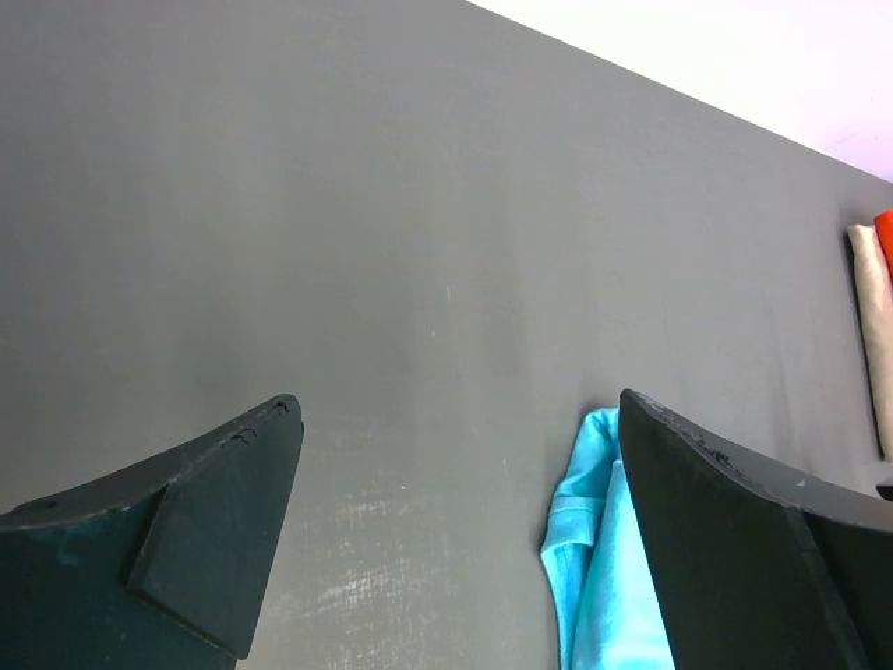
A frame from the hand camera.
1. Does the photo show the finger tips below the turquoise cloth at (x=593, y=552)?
No
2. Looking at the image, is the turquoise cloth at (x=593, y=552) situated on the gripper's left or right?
Right
